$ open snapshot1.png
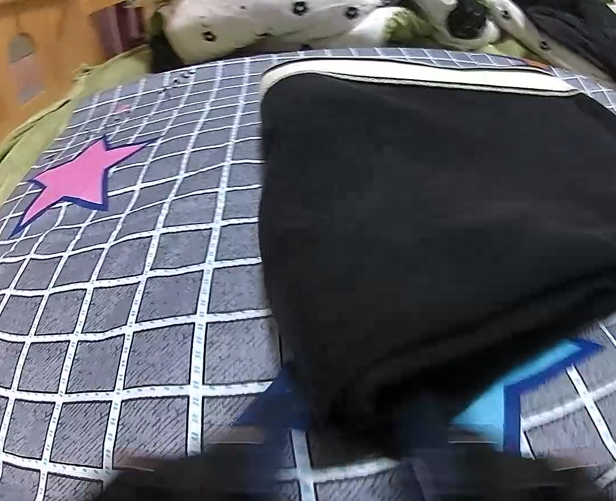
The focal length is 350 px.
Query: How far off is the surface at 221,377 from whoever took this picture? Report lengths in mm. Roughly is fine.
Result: ~141mm.
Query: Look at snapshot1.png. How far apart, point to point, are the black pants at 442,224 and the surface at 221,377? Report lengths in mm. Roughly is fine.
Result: ~115mm.
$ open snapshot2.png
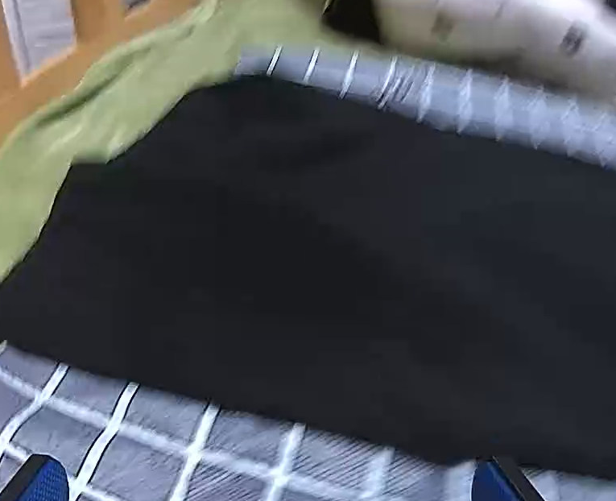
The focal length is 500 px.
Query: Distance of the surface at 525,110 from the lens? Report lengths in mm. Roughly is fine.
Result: ~496mm.
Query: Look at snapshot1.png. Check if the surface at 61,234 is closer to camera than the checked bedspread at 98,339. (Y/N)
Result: N.
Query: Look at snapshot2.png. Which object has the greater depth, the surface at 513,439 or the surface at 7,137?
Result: The surface at 7,137.
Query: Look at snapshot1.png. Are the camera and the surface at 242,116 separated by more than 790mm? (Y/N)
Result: N.
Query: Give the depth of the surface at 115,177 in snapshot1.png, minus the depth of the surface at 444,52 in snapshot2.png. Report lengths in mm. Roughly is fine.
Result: -301mm.
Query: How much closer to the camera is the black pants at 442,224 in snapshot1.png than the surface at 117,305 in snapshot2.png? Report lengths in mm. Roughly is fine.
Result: 112mm.
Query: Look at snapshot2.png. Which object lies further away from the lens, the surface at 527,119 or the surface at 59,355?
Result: The surface at 527,119.
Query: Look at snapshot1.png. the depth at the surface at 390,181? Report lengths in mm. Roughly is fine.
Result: ~169mm.
